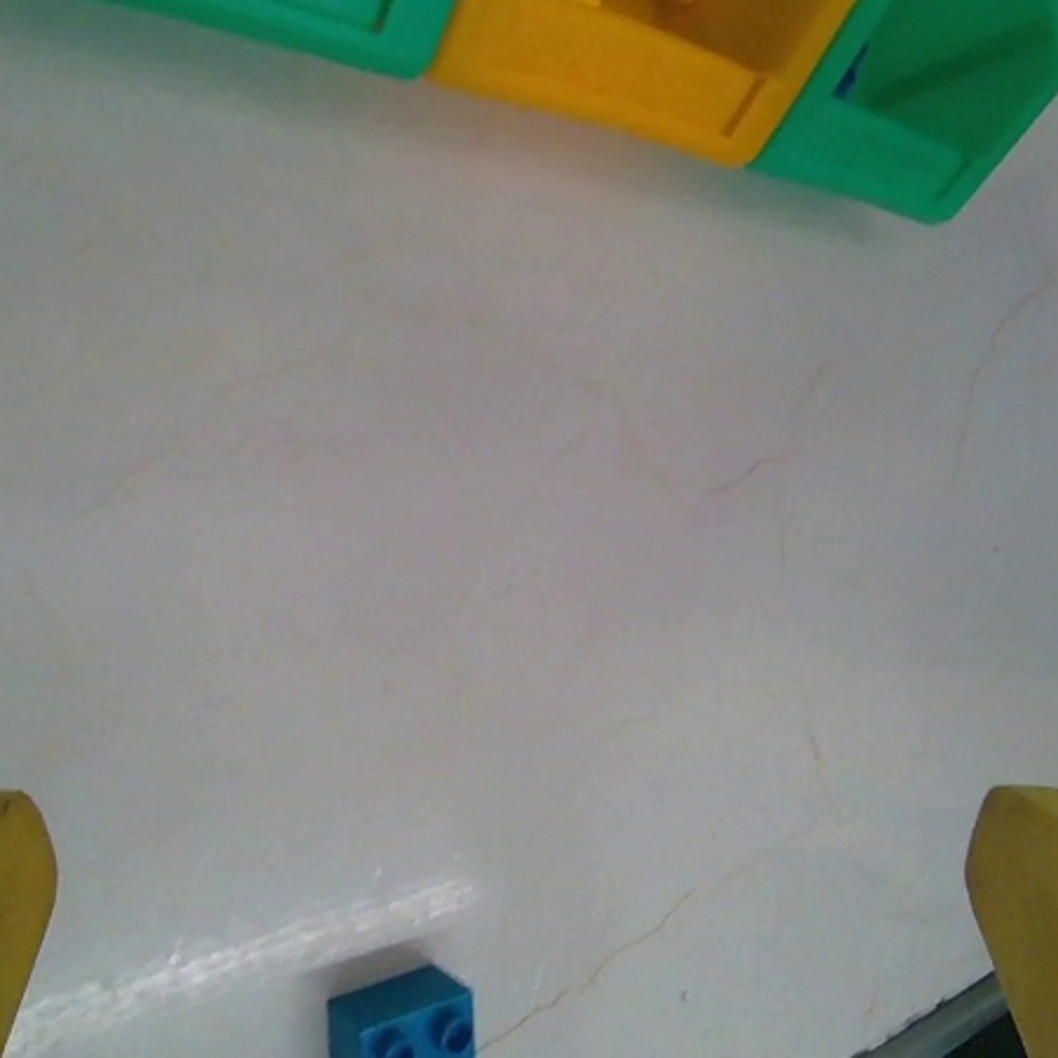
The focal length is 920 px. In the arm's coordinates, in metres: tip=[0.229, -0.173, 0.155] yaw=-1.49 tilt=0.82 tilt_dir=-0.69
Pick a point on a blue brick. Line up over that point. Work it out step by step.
Blue brick: pixel (415, 1012)
Spot straight below the gripper: (136, 710)
Error right in the image ≈ 0.062 m
Error up in the image ≈ -0.075 m
Image right, in the arm's axes = (cos(yaw), sin(yaw)) = (cos(-1.49), sin(-1.49)) = (0.081, -0.997)
Image up, in the arm's axes = (-sin(yaw), cos(yaw)) = (0.997, 0.081)
Move = error right × image right + error up × image up = 0.062 × (0.081, -0.997) + (-0.075) × (0.997, 0.081) = (-0.070, -0.068) m
Goal = tip + move = (0.229, -0.173) + (-0.070, -0.068) = (0.159, -0.241) m
Distance to move = √((-0.070)² + (-0.068)²) = 0.098 m
Lined up already (within 0.02 m)? 0.098 ≥ 0.02, so no
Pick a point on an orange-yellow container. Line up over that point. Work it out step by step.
Orange-yellow container: pixel (567, 5)
Spot straight below the gripper: (136, 710)
Error right in the image ≈ 0.085 m
Error up in the image ≈ 0.172 m
Image right, in the arm's axes = (cos(yaw), sin(yaw)) = (cos(-1.49), sin(-1.49)) = (0.081, -0.997)
Image up, in the arm's axes = (-sin(yaw), cos(yaw)) = (0.997, 0.081)
Move = error right × image right + error up × image up = 0.085 × (0.081, -0.997) + 0.172 × (0.997, 0.081) = (0.178, -0.071) m
Goal = tip + move = (0.229, -0.173) + (0.178, -0.071) = (0.407, -0.244) m
Distance to move = √(0.178² + (-0.071)²) = 0.192 m
Lined up already (within 0.02 m)? 0.192 ≥ 0.02, so no
